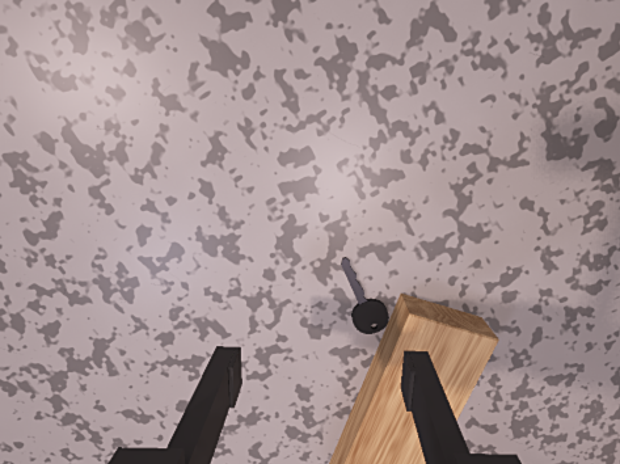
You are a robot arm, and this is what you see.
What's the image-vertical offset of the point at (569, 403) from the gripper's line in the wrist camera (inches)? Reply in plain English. The point at (569, 403) is 3.1 inches down.
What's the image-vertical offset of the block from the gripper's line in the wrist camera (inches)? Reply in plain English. The block is 2.5 inches down.
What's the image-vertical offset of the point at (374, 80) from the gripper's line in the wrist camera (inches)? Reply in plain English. The point at (374, 80) is 4.8 inches up.
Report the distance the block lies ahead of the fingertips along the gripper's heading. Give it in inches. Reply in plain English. 1.7 inches from the fingertips.
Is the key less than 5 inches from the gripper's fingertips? Yep.
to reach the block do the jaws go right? Yep.
